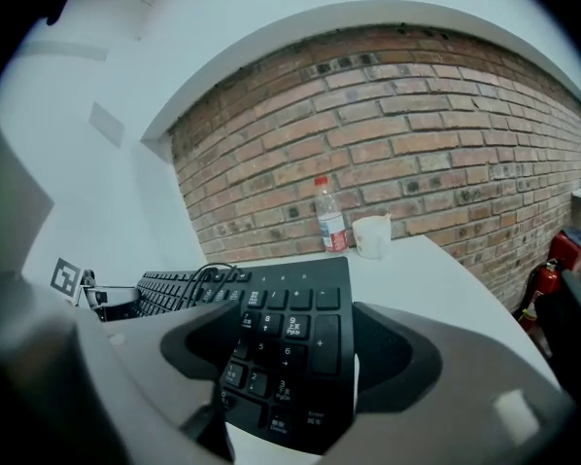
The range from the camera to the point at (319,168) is 40 cm.
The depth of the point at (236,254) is 59 cm.
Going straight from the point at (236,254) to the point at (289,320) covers 54 cm.
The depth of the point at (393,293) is 22 cm.
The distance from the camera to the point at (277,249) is 52 cm.
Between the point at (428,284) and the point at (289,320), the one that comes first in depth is the point at (289,320).
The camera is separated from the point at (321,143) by 38 cm.
